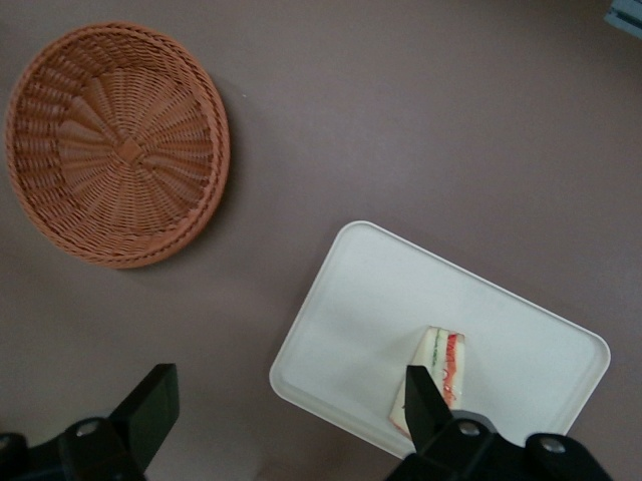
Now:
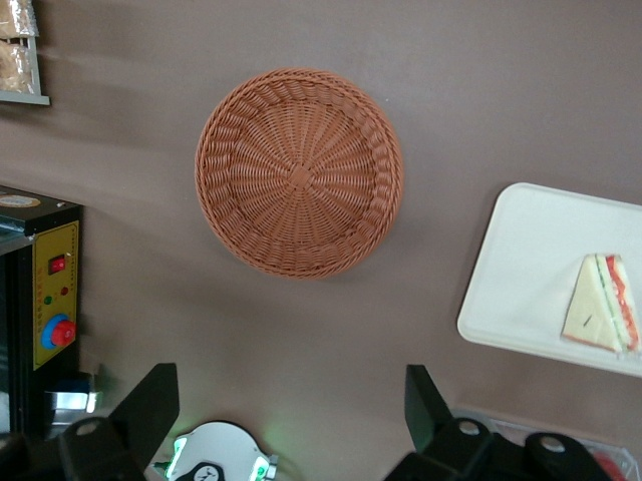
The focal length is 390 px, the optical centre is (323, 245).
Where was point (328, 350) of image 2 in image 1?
[121, 366]
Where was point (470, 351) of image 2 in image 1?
[282, 412]
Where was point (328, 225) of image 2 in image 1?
[149, 214]
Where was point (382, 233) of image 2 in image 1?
[192, 231]
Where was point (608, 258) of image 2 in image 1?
[451, 335]
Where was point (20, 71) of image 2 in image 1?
out of view
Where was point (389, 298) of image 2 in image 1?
[203, 320]
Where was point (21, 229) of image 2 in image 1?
out of view
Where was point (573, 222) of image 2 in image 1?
[419, 284]
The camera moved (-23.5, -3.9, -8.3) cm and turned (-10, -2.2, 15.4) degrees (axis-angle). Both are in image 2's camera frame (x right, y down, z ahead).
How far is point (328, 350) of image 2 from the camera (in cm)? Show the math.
Match in image 1: (121, 366)
Lens distortion: small
Without the rotation = (121, 366) rotated by (10, 2.2, -15.4) degrees = (176, 337)
Disparity in x = 176 − 328 = -152 px
Pixels from centre = 176 − 323 = -147 px
Depth = (focal length × move right − pixels from centre × move ahead) ÷ disparity = (390 × (-23.5) − (-147) × (-8.3)) ÷ (-152) = (-9165 − 1220.1) ÷ (-152) = -10385.1 ÷ (-152) = 68.3 cm
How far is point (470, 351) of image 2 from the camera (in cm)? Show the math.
Match in image 1: (282, 412)
Lens distortion: small
Without the rotation = (282, 412) rotated by (10, 2.2, -15.4) degrees = (333, 339)
Disparity in x = 333 − 470 = -137 px
Pixels from centre = 333 − 323 = 10 px
Depth = (focal length × move right − pixels from centre × move ahead) ÷ disparity = (390 × (-23.5) − 10 × (-8.3)) ÷ (-137) = (-9165 − (-83)) ÷ (-137) = -9082 ÷ (-137) = 66.3 cm
